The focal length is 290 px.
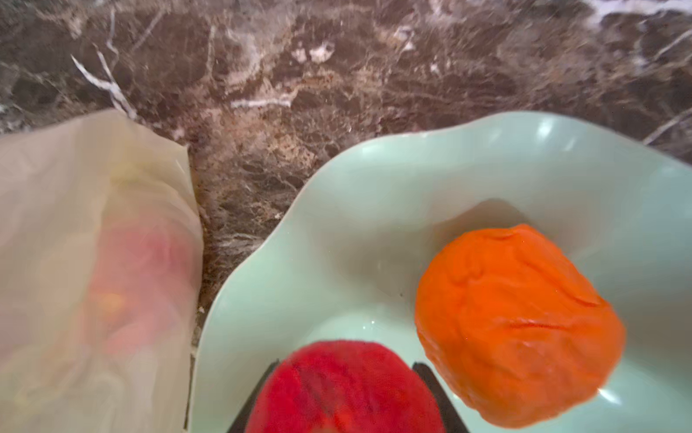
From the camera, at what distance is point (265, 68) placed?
7.76 inches

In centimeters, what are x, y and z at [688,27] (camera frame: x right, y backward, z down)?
(19.6, -16.6, -10.1)

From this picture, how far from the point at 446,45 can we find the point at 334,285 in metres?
0.154

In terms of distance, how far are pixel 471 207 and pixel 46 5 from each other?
0.347 meters

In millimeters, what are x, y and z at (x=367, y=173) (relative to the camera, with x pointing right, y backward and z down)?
(9, -120, -17)

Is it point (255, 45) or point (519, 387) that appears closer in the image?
point (519, 387)

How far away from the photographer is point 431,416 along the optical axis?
0.227 ft

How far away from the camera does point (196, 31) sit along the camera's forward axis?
0.208 m

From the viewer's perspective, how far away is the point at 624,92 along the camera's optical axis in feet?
0.545

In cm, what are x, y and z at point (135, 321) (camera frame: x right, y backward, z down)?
(-9.6, -13.4, 4.4)

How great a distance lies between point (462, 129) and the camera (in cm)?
11.1

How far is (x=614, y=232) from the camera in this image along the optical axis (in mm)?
118

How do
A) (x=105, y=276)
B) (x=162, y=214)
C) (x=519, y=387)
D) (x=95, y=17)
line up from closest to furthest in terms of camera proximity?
1. (x=519, y=387)
2. (x=105, y=276)
3. (x=162, y=214)
4. (x=95, y=17)

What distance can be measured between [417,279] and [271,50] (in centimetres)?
16.8

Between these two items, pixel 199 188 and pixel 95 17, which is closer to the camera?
pixel 199 188

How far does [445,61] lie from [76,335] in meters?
0.223

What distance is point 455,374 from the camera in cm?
11.1

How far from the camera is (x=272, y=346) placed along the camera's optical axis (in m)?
0.132

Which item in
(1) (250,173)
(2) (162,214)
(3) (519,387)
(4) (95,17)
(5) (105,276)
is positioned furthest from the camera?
(4) (95,17)

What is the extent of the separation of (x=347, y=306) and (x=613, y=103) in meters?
0.184

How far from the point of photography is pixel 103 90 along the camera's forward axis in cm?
21.2

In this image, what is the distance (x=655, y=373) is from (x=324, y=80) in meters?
0.214

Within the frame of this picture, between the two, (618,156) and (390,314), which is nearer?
(618,156)
